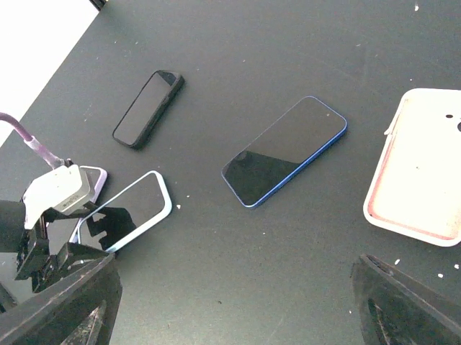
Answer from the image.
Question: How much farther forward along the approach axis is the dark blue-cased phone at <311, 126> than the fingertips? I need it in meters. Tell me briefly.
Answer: 0.247 m ahead.

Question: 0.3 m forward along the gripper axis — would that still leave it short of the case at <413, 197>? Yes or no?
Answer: No

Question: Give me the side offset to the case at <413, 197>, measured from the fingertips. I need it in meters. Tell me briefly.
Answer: 0.161 m right, roughly.

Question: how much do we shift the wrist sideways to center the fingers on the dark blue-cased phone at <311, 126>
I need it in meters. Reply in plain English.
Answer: 0.090 m right to line up with the dark blue-cased phone at <311, 126>.

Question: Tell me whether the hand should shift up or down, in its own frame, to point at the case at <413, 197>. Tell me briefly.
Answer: Go down.

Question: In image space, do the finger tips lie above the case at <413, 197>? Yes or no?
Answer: No.

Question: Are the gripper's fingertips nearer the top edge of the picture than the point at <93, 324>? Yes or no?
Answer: Yes.

